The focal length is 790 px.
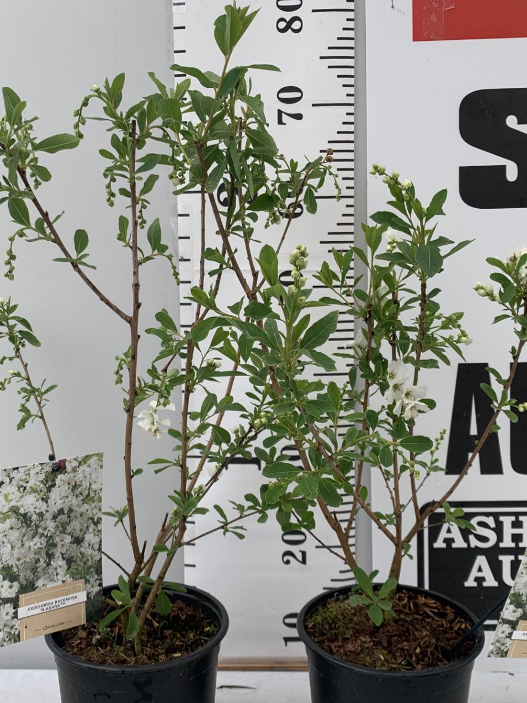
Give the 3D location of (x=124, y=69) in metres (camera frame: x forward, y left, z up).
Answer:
(1.27, 0.23, 0.46)

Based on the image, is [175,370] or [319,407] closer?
[319,407]

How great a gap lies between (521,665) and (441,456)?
39 centimetres

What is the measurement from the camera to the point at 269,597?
52.8 inches

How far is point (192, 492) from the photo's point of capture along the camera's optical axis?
111cm

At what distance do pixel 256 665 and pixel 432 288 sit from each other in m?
0.69

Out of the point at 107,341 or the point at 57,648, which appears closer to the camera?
the point at 57,648

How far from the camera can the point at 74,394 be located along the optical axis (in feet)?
4.39

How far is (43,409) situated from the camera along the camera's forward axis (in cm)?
135

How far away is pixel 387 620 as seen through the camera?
1.08 m

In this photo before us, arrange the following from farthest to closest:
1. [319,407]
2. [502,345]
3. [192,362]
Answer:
[502,345], [192,362], [319,407]

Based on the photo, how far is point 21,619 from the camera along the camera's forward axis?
1029 mm

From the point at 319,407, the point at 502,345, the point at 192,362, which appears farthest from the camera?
the point at 502,345

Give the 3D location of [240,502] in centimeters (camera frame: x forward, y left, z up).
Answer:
(132, 4, -25)

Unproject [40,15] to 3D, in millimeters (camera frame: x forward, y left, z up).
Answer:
(1258, 363, 546)

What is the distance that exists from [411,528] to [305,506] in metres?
0.26

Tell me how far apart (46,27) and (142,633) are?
3.09ft

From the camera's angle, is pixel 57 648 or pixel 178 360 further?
pixel 178 360

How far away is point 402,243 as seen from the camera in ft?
3.03

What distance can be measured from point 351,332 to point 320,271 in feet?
0.96

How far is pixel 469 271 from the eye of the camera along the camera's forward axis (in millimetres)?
1279

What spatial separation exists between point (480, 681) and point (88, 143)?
1.10m

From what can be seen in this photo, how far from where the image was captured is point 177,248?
130cm
